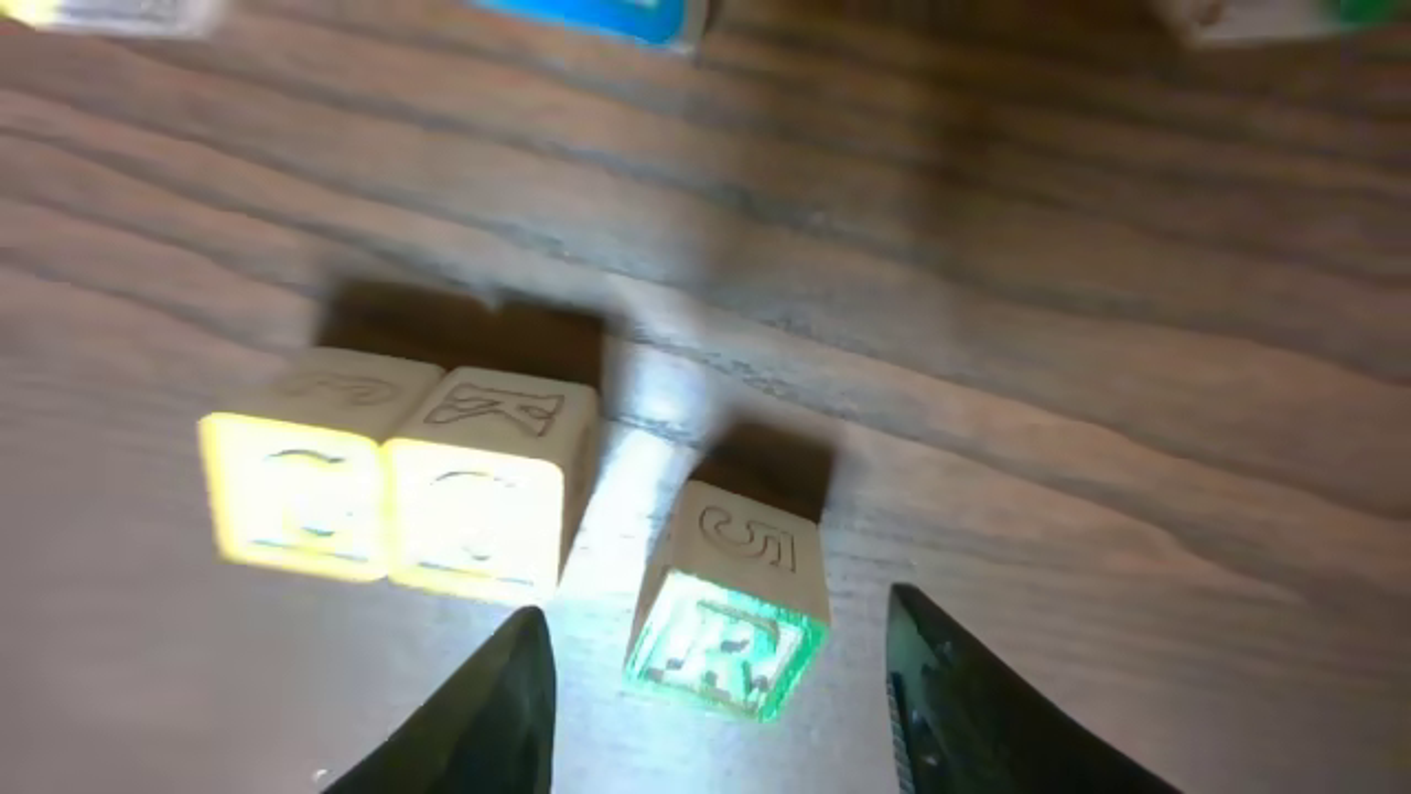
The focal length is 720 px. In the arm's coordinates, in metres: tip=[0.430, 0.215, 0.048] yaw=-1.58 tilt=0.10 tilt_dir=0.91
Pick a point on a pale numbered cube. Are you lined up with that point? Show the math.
Pale numbered cube: at (733, 620)
Going straight down, the gripper lands at: (719, 471)
Error right in the picture ~ 0.004 m
Error up in the picture ~ -0.015 m
Picture right, in the arm's axes = (cos(yaw), sin(yaw)) = (cos(-1.58), sin(-1.58)) = (-0.009, -1.000)
Picture up, in the arm's axes = (-sin(yaw), cos(yaw)) = (1.000, -0.009)
Move = error right * picture right + error up * picture up = 0.004 * (-0.009, -1.000) + (-0.015) * (1.000, -0.009) = (-0.015, -0.004) m
New position = tip + move = (0.430, 0.215) + (-0.015, -0.004) = (0.415, 0.211) m
Distance to move = sqrt((-0.015)**2 + (-0.004)**2) = 0.016 m
Lined up (within 0.02 m)? 0.016 < 0.02, so yes
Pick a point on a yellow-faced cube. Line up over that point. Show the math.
Yellow-faced cube: at (292, 442)
Going straight down, the gripper lands at: (719, 471)
Error right in the picture ~ -0.068 m
Error up in the picture ~ 0.017 m
Picture right, in the arm's axes = (cos(yaw), sin(yaw)) = (cos(-1.58), sin(-1.58)) = (-0.009, -1.000)
Picture up, in the arm's axes = (-sin(yaw), cos(yaw)) = (1.000, -0.009)
Move = error right * picture right + error up * picture up = -0.068 * (-0.009, -1.000) + 0.017 * (1.000, -0.009) = (0.018, 0.068) m
New position = tip + move = (0.430, 0.215) + (0.018, 0.068) = (0.448, 0.283) m
Distance to move = sqrt(0.018**2 + 0.068**2) = 0.070 m
Lined up to begin with (within 0.02 m)? 0.070 >= 0.02, so no
